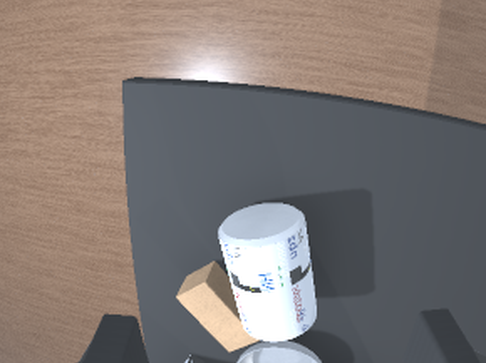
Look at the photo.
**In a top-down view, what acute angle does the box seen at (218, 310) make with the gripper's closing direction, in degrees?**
53

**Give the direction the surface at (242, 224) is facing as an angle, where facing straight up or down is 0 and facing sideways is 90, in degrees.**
90

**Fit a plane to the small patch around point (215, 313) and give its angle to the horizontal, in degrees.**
0

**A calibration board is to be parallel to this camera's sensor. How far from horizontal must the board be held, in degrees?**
24

